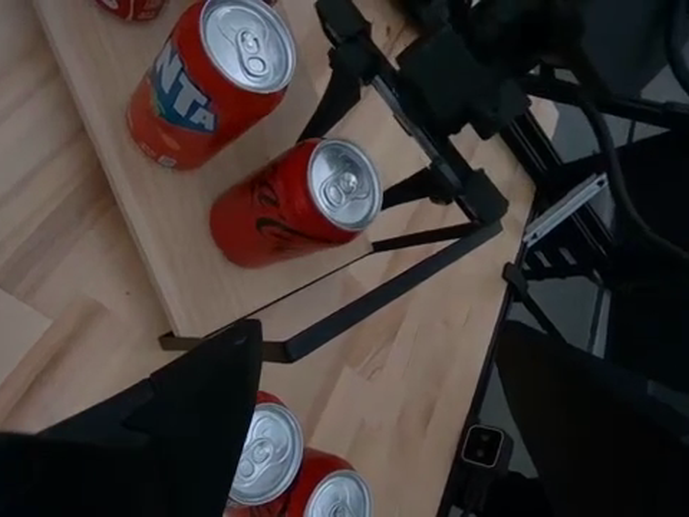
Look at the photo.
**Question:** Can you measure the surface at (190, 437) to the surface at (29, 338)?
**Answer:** Approximately 29.2 centimetres

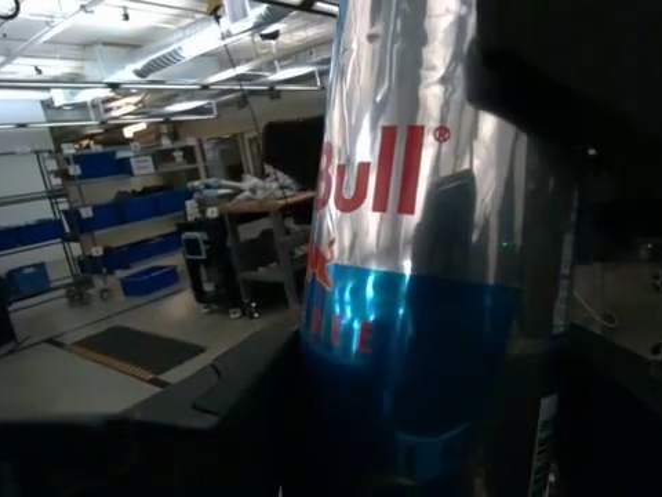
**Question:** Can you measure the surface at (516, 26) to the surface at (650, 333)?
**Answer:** Approximately 302.9 centimetres

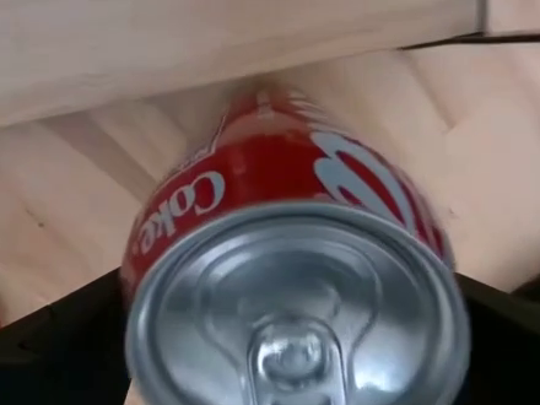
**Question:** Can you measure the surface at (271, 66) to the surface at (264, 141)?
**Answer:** Approximately 6.0 centimetres

